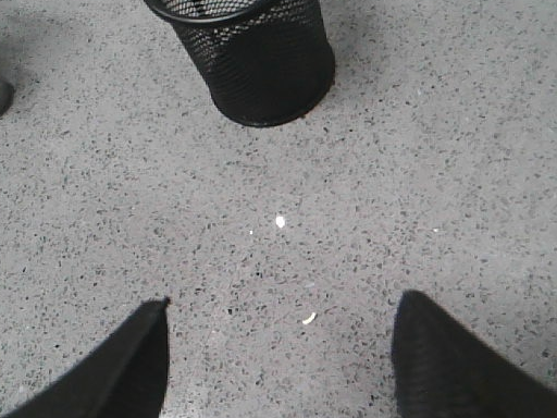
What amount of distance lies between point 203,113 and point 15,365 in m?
0.18

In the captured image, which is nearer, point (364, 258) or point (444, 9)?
point (364, 258)

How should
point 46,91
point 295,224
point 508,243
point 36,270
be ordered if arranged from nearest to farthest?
point 508,243 → point 295,224 → point 36,270 → point 46,91

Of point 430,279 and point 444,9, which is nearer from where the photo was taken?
point 430,279

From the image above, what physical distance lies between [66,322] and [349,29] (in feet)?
0.80

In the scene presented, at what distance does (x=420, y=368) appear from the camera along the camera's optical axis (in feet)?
0.32

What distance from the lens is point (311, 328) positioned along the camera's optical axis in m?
0.27

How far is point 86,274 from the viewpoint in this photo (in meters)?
0.31

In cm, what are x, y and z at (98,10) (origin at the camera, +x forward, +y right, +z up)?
(39.8, -13.5, 14.9)

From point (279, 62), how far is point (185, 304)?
137 millimetres

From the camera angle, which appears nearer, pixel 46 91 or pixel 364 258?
pixel 364 258

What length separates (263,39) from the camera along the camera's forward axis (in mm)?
255

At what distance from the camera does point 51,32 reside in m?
0.40

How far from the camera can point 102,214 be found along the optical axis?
12.73 inches

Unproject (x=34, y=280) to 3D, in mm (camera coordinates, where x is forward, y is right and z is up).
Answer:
(316, -142, -41)

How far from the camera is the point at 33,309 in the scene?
30.8 cm

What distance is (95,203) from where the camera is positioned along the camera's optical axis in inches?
12.91

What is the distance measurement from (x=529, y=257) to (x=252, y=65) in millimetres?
165

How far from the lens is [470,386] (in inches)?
3.04

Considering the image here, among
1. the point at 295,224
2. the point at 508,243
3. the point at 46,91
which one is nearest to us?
the point at 508,243

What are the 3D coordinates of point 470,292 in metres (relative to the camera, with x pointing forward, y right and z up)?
(0.258, 0.092, -0.040)

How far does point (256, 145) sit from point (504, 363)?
247mm

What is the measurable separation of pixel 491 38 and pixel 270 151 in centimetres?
14.6
